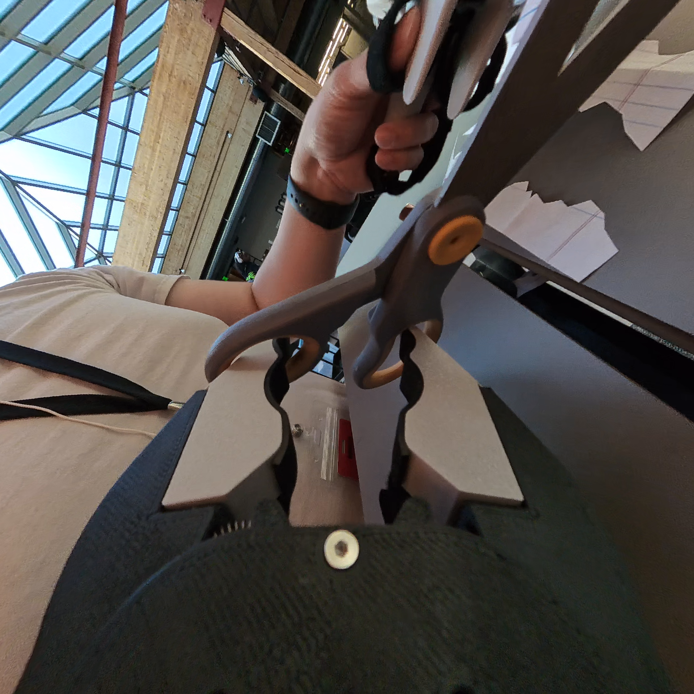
d(the surface at column 228, row 484, the surface at column 448, row 429):
5.5 cm
front-most of the surface at column 566, row 446, the surface at column 448, row 429:
the surface at column 448, row 429
closer: the surface at column 588, row 355 or the surface at column 507, row 401:
the surface at column 588, row 355
the surface at column 282, row 488 depth from viewpoint:
7.7 cm
est. distance the surface at column 282, row 488 to the surface at column 142, row 497:
3.1 cm
the surface at column 142, row 497 distance to camera:
6.2 cm
